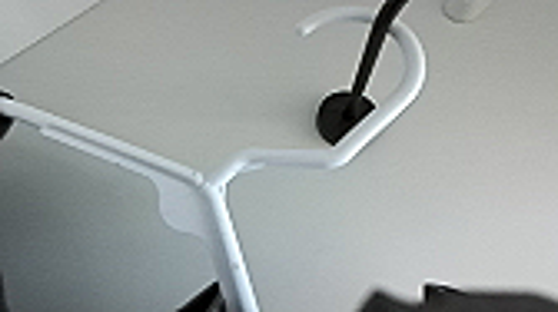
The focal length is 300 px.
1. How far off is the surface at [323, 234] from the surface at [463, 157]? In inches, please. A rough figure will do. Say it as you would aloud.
Four inches
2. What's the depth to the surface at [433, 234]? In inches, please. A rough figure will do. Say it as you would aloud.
Seven inches
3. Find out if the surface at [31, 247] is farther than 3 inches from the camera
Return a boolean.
True
